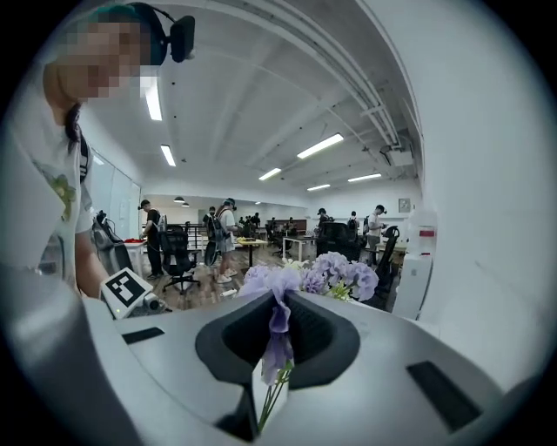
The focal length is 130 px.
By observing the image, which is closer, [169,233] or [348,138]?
[169,233]

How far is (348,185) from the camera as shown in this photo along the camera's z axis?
214.80 inches

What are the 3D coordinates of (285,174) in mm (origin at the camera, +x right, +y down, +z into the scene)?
(216, -2374, 5930)

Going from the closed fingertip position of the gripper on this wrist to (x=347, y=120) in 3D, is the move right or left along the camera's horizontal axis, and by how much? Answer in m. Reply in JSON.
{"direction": "right", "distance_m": 1.608}

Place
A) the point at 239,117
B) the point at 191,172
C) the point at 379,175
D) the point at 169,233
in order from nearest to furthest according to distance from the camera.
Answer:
1. the point at 169,233
2. the point at 239,117
3. the point at 379,175
4. the point at 191,172

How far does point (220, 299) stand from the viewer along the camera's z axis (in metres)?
1.76

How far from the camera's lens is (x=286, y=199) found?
6.25 metres

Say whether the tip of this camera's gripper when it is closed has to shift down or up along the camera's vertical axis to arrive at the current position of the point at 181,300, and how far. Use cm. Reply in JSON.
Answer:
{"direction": "down", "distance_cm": 106.2}

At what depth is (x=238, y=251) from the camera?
5.06 metres

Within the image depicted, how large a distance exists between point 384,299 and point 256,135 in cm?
494.3

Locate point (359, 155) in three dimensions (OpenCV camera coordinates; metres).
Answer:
(2.715, -2.388, 3.792)

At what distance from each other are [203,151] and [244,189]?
230.9 centimetres

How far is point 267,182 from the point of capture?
593.0 cm

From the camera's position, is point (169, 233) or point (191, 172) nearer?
point (169, 233)

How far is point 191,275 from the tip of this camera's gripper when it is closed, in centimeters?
284.1

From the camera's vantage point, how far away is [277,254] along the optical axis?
482.3 centimetres

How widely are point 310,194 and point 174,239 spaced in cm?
612.9

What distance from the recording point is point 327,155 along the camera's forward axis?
4.11 m

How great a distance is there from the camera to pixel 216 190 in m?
5.11

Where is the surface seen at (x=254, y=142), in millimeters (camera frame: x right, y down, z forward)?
(-846, -2713, 3851)

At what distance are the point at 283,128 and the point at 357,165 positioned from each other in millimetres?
3325

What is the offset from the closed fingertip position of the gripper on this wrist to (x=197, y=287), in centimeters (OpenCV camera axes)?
(-145.6, 105.9, 187.8)

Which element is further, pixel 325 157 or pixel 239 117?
pixel 325 157

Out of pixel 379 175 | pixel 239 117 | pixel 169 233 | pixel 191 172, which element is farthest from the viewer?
pixel 191 172

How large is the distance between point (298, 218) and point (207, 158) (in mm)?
4803

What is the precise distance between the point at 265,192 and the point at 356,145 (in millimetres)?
4074

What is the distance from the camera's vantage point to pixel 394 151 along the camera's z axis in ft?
7.58
